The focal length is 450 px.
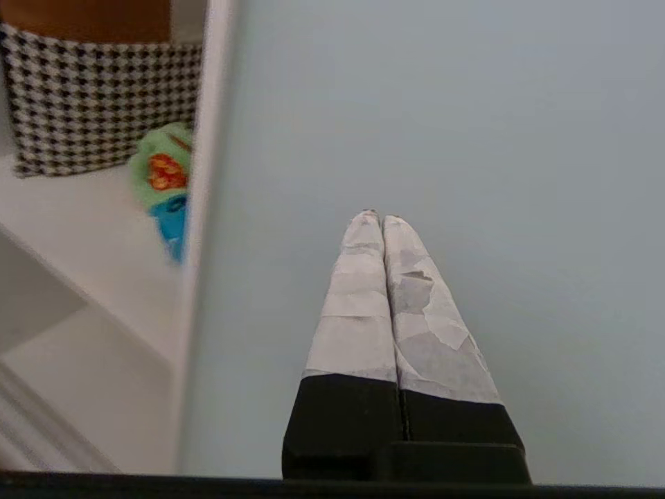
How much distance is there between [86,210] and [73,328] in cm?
50.4

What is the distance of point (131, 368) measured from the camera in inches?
40.12

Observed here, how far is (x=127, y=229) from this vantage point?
0.678 m

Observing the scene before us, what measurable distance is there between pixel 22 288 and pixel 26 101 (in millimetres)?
433

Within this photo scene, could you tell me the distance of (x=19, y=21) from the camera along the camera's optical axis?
57.1cm

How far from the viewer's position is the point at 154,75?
0.706m

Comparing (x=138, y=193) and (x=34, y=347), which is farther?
(x=34, y=347)

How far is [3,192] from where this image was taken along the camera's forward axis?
2.161 feet

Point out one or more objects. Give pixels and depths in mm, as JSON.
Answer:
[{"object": "shelves", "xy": [65, 221], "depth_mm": 652}]

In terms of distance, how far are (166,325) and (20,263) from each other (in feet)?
1.615

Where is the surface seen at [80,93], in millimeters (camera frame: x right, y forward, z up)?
(-371, 652, 230)

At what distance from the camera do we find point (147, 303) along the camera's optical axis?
1.942ft

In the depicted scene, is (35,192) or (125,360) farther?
(125,360)

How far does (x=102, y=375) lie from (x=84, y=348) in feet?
0.280

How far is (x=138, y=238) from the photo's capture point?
0.673 meters

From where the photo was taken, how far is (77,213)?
2.197 ft

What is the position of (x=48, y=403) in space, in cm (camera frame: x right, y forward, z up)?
(-58.4, 90.9, -31.6)
